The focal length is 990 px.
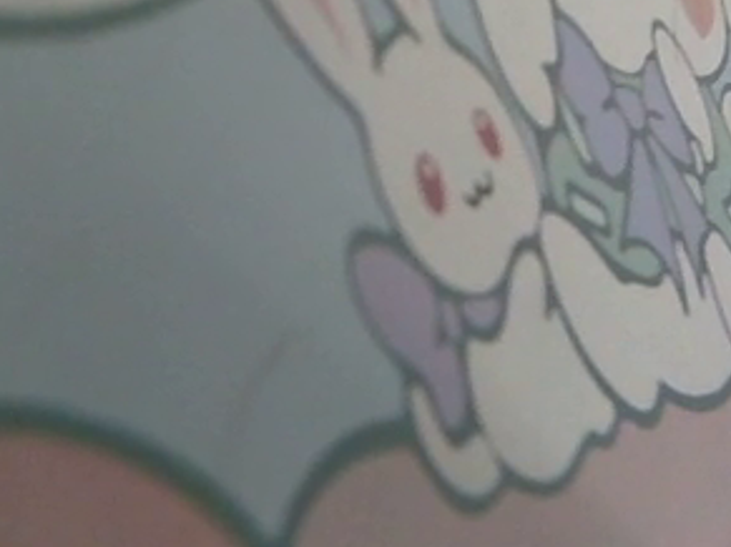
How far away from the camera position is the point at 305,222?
6.4cm

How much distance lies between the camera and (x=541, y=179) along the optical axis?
0.271 feet

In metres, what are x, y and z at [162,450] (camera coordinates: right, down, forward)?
(-0.011, 0.010, 0.054)

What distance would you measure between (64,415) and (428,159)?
34 mm

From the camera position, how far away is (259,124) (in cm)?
6.3

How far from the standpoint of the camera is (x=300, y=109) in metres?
0.07

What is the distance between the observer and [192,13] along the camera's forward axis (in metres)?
0.06

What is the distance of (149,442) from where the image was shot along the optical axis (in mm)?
54

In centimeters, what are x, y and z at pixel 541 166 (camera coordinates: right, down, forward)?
(1.5, -0.9, 8.3)

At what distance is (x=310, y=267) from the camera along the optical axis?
64 millimetres

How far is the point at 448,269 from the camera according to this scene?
2.84 inches

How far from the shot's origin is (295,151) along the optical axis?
0.06m

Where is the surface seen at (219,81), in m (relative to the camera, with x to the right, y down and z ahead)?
(-0.009, -0.012, 0.061)
